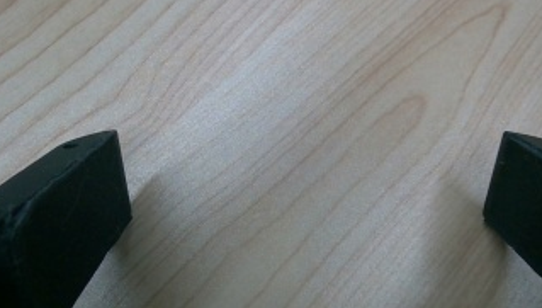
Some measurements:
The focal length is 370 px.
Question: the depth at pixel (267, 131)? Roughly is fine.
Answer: 10 centimeters

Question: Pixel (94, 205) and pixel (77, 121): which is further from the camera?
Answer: pixel (77, 121)

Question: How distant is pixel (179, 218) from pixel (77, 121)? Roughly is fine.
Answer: 4 centimeters

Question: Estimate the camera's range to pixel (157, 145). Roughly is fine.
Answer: 10 centimeters

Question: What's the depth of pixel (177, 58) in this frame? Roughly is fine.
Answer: 11 centimeters

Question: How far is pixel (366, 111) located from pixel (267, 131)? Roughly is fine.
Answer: 3 centimeters

